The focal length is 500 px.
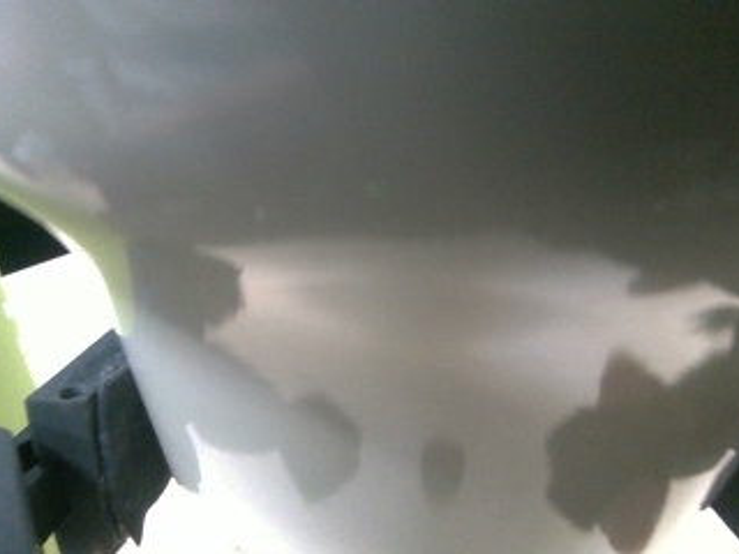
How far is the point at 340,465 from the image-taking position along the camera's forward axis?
61 millimetres

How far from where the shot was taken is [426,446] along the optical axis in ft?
0.190

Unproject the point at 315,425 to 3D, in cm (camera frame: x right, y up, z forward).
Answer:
(-0.6, -1.8, 5.9)

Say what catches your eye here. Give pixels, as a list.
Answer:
- container (460,405)

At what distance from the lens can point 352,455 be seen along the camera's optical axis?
0.060 meters

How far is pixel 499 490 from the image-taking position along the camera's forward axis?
60mm

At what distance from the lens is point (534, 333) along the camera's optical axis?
0.052m

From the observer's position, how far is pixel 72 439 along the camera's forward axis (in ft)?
0.205

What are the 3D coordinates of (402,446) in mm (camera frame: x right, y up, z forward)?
(4, -20, 58)

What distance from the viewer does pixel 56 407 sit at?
0.061m

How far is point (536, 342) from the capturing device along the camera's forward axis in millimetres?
52
